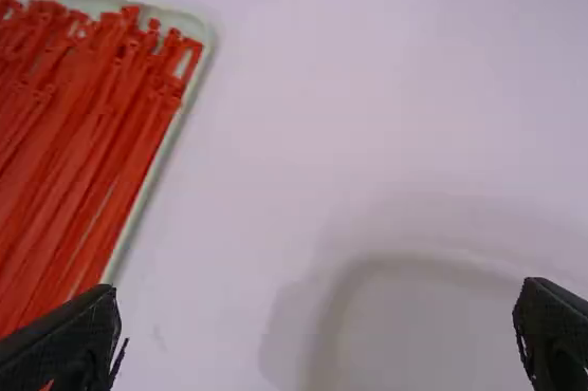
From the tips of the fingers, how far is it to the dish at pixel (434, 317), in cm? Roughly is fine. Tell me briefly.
About 21 centimeters from the dish at pixel (434, 317).
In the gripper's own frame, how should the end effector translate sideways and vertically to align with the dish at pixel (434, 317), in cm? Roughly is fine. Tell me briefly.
Move 8 centimeters to the right and 14 centimeters down.
